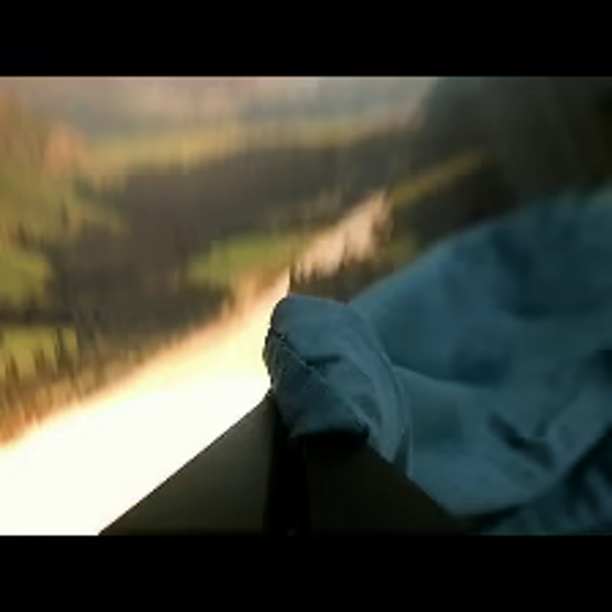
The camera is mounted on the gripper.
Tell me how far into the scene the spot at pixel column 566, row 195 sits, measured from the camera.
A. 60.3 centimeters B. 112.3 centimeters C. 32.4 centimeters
A
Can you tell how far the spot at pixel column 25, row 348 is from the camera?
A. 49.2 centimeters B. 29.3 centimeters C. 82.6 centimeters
A
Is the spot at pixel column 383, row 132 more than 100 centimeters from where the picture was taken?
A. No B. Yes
A
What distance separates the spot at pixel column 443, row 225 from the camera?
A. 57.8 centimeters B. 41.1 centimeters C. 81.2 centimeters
A
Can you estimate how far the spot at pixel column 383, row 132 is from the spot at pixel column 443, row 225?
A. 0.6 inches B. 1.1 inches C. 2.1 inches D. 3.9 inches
D
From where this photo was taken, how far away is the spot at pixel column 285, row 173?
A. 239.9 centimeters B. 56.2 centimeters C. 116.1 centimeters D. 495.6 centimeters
B
